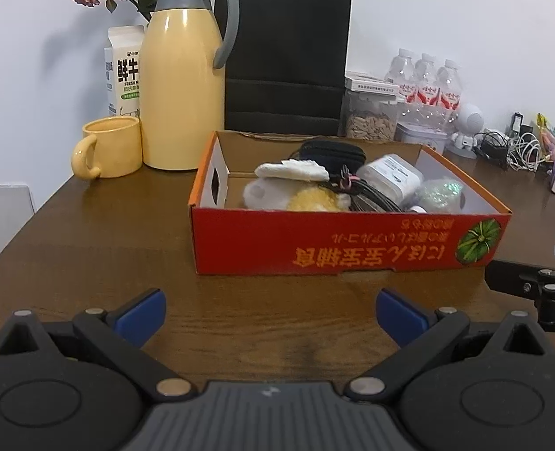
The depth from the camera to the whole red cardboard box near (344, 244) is 28.3 cm.
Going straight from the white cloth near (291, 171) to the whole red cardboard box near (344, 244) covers 9.1 cm.
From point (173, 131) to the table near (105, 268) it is 24.8 cm.
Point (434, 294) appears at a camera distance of 28.7 cm.
